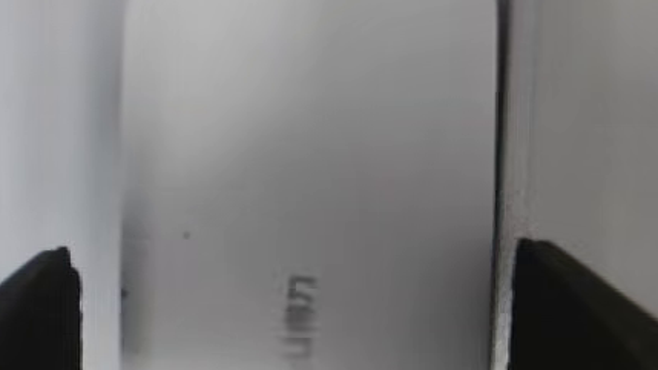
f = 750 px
Q1. distance from fingertips to the eraser located at 304,181? Use cm. Tell me briefly.
A1. My estimate: 1.8 centimeters.

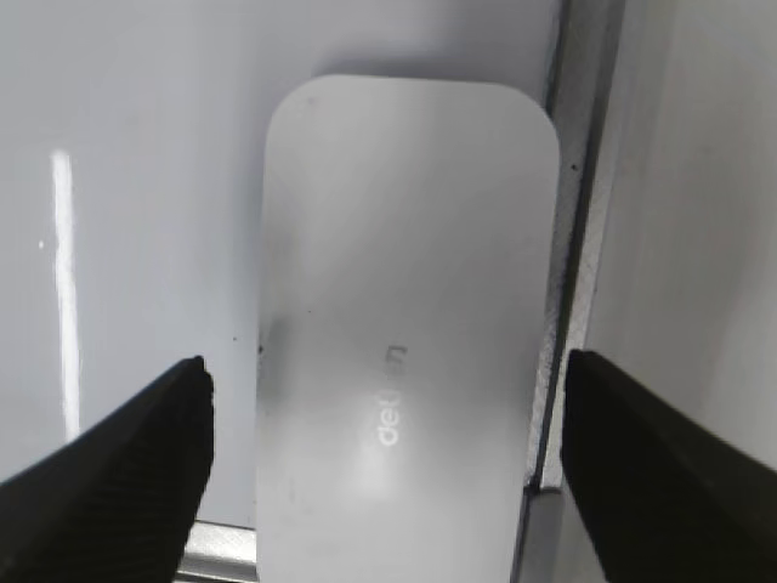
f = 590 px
Q2. distance from fingertips to the eraser? Use cm. Tell me briefly.
A2. My estimate: 2.1 centimeters.

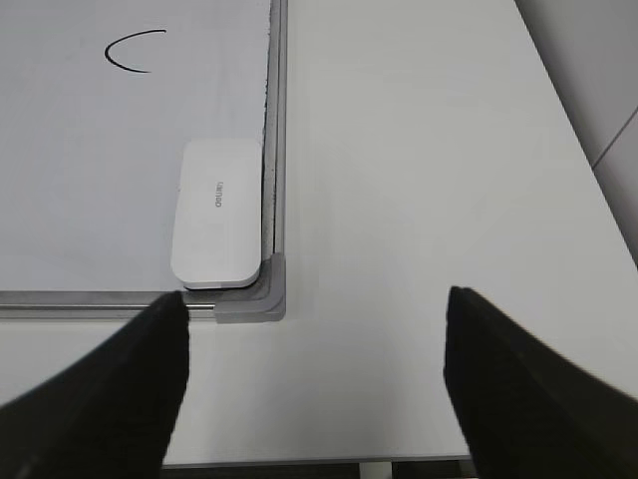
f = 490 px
Q3. distance from fingertips to the blackboard located at 120,150? Use cm. Tell me briefly.
A3. My estimate: 34.9 centimeters.

